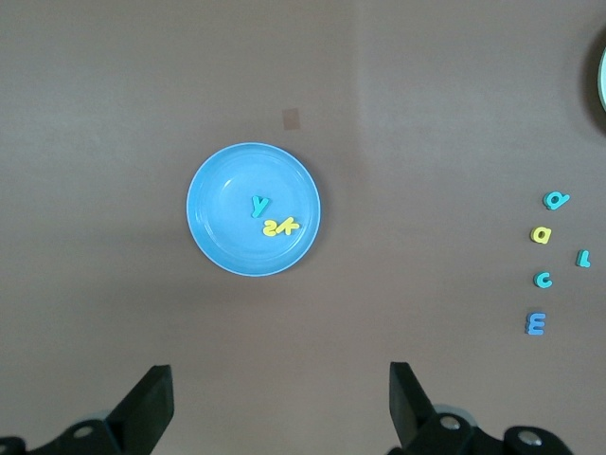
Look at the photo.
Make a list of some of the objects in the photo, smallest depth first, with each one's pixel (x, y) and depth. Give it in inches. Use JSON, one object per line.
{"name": "blue letter", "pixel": [554, 200], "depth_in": 21.8}
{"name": "blue letter", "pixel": [259, 204], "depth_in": 21.8}
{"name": "blue plate", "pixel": [231, 196], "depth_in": 21.9}
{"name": "yellow letter", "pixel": [289, 225], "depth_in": 22.0}
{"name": "yellow letter", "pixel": [542, 234], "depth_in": 22.0}
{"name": "yellow letter", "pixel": [271, 226], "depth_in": 22.0}
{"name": "blue letter", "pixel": [582, 261], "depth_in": 22.1}
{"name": "blue letter", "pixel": [542, 280], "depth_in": 22.4}
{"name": "blue letter", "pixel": [535, 324], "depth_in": 22.7}

